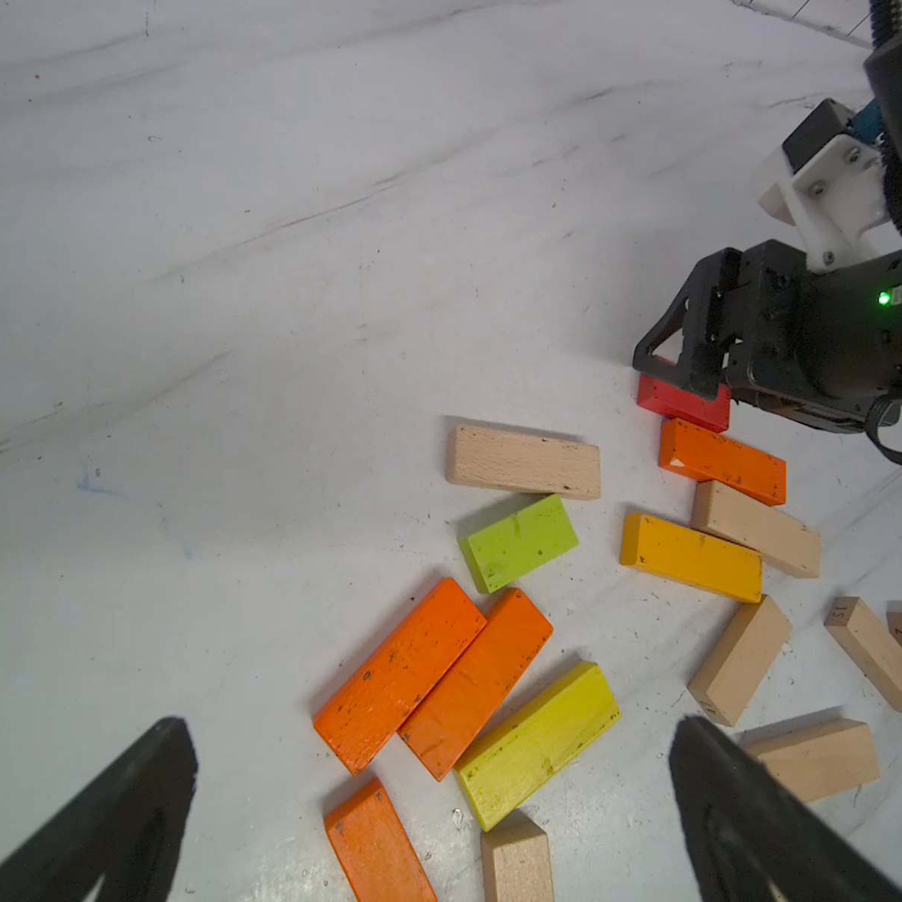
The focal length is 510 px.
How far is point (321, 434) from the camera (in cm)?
26.3
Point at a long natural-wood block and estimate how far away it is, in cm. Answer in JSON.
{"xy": [853, 622], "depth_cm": 32.8}
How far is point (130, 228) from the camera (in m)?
0.26
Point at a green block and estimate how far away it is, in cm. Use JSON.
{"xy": [532, 537], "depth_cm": 27.3}
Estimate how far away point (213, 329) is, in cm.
25.8
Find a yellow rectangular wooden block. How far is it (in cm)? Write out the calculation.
Position in the image: (527, 749)
Edges: (469, 797), (606, 682)
Apparent size = √((606 - 469)² + (797 - 682)²) = 179 px
Real size ≈ 8.8 cm
Distance = focal length · real size / apparent size = 510 · 8.8 / 179 = 25.1 cm
